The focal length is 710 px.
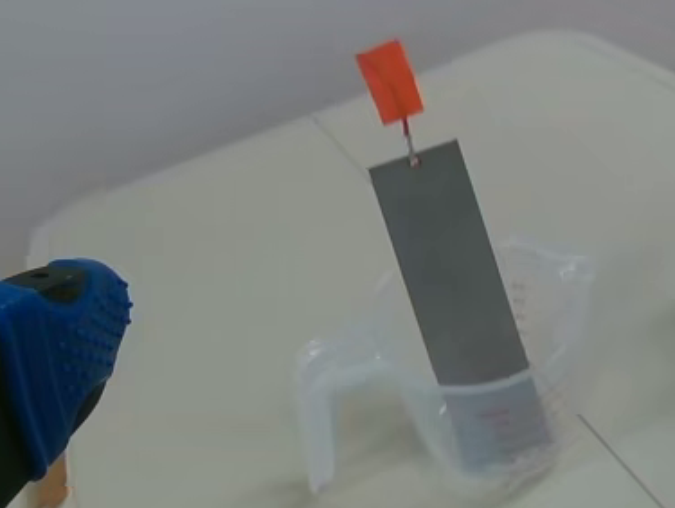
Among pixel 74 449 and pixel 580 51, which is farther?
pixel 580 51

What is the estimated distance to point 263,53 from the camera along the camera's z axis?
30.46 inches

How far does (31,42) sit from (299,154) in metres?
0.301

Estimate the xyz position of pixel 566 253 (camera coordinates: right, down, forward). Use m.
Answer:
(0.141, 0.000, 0.436)

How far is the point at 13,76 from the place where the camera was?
2.259ft

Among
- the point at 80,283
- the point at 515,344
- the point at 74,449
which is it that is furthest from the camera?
the point at 74,449

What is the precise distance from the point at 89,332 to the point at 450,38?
814 millimetres

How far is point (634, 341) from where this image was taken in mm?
374

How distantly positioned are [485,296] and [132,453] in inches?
8.13

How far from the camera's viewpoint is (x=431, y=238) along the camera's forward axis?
0.329 m

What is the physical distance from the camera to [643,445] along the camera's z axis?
326 mm

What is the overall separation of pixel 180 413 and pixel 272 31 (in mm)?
494

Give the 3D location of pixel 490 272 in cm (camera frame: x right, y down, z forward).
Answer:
(7.1, 0.9, 32.6)

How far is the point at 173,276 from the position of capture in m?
0.496

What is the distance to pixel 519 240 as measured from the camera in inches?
17.86

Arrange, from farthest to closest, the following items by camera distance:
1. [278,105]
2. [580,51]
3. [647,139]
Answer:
[278,105]
[580,51]
[647,139]

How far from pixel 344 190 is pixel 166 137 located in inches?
12.70

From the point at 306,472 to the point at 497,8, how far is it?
0.679 m

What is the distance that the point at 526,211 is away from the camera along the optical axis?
0.476m

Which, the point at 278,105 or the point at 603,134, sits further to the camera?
the point at 278,105

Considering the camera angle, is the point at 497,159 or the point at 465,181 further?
the point at 497,159

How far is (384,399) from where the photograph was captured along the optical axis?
379 mm

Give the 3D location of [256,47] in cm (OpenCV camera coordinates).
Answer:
(-8.7, -22.2, 76.9)
